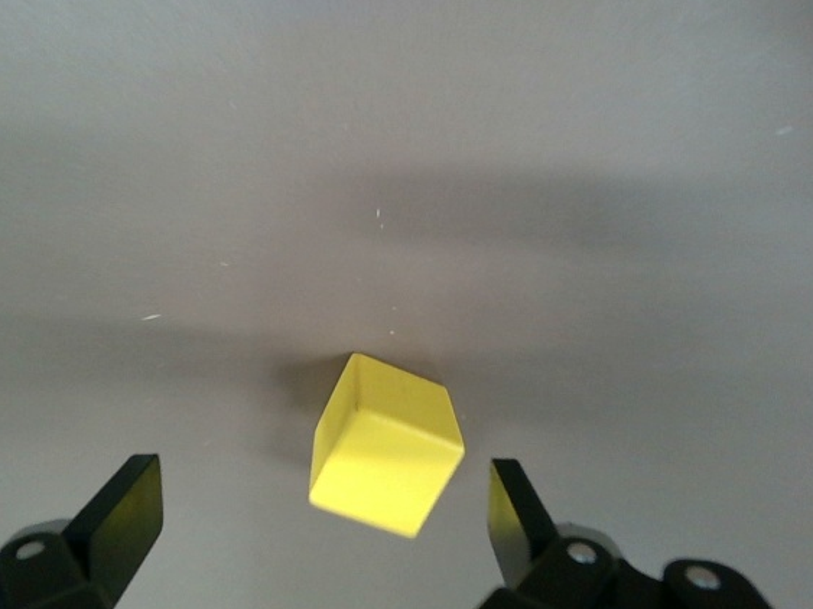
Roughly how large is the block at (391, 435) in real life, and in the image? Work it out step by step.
Real size ≈ 6.9 cm
Opposite edges: (357, 521), (417, 373)
Apparent size = √((417 - 357)² + (521 - 373)²) = 160 px
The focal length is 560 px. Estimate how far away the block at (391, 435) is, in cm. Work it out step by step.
Distance = focal length · real size / apparent size = 560 · 6.9 / 160 = 24.1 cm
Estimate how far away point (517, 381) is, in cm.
26.8
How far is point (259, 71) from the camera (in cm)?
22.1
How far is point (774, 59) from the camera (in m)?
0.225
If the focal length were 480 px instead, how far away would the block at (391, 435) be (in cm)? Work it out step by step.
Distance = focal length · real size / apparent size = 480 · 6.9 / 160 = 20.7 cm
